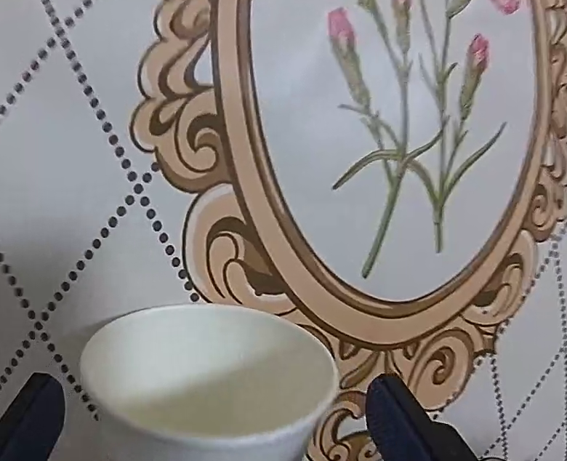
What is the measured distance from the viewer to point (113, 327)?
5.65 inches

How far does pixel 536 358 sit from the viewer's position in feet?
0.703

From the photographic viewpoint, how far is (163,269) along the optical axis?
0.502ft

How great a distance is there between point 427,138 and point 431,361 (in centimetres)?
9.8

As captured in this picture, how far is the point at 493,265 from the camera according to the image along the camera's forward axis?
19.4 cm

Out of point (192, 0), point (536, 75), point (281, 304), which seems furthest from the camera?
point (536, 75)

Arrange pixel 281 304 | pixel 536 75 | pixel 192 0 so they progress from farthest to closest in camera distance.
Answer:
pixel 536 75
pixel 281 304
pixel 192 0

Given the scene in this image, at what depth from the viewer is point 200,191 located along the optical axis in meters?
0.153

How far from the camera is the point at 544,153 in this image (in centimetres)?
19.5

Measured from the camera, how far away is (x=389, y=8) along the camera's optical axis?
0.536 ft

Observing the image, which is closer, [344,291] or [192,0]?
[192,0]

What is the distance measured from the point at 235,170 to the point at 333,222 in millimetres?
42

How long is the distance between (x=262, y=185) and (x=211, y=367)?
0.216ft

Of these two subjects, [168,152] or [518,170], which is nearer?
[168,152]

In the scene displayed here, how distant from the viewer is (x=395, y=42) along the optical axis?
0.544ft

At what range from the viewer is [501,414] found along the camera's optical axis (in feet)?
0.698

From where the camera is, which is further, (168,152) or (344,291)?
(344,291)

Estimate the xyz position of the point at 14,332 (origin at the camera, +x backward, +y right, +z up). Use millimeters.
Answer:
(-141, -99, -38)

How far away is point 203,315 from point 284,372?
3.7 cm

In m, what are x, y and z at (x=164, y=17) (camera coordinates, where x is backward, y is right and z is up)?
(-0.141, -0.039, 0.076)

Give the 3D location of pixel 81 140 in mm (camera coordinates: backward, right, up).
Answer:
(-139, -68, 32)

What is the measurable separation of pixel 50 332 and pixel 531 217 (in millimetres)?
221

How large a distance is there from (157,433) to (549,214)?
208mm
